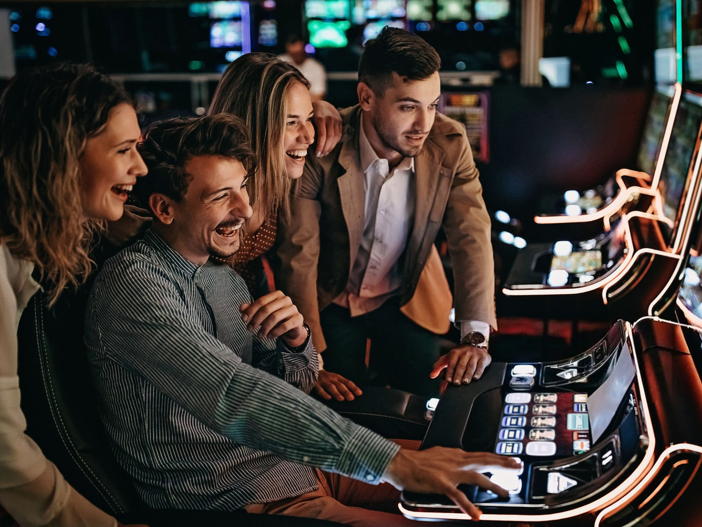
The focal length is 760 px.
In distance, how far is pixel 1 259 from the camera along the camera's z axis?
1.01m

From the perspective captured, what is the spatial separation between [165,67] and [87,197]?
6.73 m

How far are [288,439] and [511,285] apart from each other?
113 cm

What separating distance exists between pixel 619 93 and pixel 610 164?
29 centimetres

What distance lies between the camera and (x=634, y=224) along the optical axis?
2.33 metres

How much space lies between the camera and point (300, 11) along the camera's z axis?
7.07 m

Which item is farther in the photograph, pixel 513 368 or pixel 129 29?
pixel 129 29

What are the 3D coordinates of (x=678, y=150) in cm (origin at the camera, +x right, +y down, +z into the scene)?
(98, -34, 229)

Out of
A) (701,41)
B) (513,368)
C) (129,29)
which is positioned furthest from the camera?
(129,29)

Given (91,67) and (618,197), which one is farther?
(618,197)

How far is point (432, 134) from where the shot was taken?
1.61m

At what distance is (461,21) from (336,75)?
1191 millimetres

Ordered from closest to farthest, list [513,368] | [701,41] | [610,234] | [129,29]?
[513,368]
[701,41]
[610,234]
[129,29]

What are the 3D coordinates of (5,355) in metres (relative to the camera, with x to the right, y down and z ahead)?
(-0.47, 0.13, 1.05)

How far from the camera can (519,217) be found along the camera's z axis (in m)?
2.69

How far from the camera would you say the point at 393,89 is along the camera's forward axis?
147 cm

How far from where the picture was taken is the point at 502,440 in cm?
118

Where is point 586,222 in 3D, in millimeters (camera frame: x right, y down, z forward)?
(792, -139, 2563)

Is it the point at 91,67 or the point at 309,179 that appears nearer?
the point at 91,67

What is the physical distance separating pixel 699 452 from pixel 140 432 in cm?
82

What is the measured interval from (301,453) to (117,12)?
23.4 feet

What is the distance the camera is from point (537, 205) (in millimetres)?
2685

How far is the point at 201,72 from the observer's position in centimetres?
721
